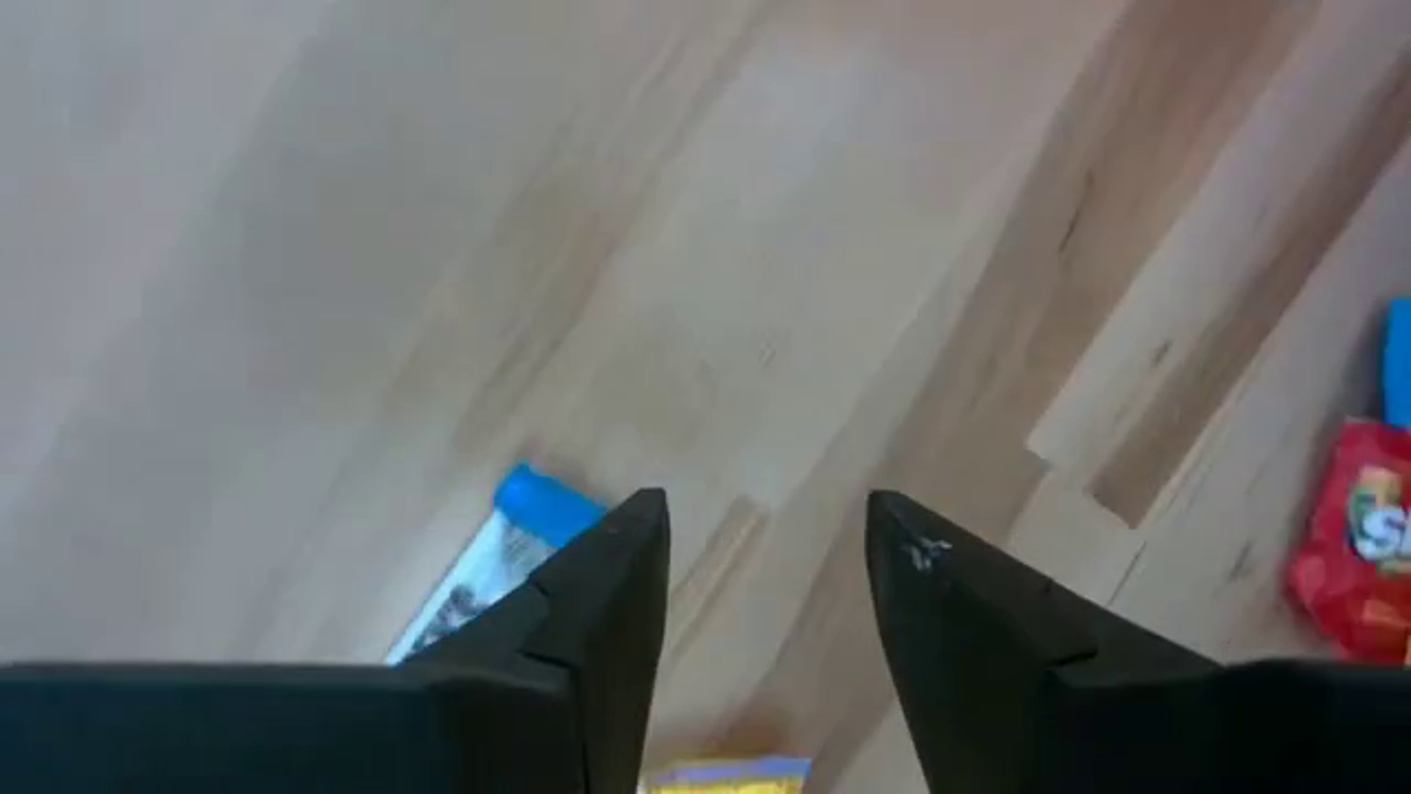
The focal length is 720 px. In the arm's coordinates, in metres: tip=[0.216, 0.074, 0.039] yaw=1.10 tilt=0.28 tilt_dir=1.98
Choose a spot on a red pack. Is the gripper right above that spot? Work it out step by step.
Red pack: pixel (1350, 572)
Going straight down, the gripper lands at: (713, 456)
Gap right in the image ≈ 0.177 m
Gap up in the image ≈ -0.039 m
Image right, in the arm's axes = (cos(yaw), sin(yaw)) = (cos(1.10), sin(1.10)) = (0.454, 0.891)
Image up, in the arm's axes = (-sin(yaw), cos(yaw)) = (-0.891, 0.454)
Move = gap right × image right + gap up × image up = 0.177 × (0.454, 0.891) + (-0.039) × (-0.891, 0.454) = (0.115, 0.140) m
Goal = tip + move = (0.216, 0.074) + (0.115, 0.140) = (0.331, 0.214) m
Length of the move = √(0.115² + 0.140²) = 0.181 m
Lined up (within 0.02 m)? 0.181 ≥ 0.02, so no
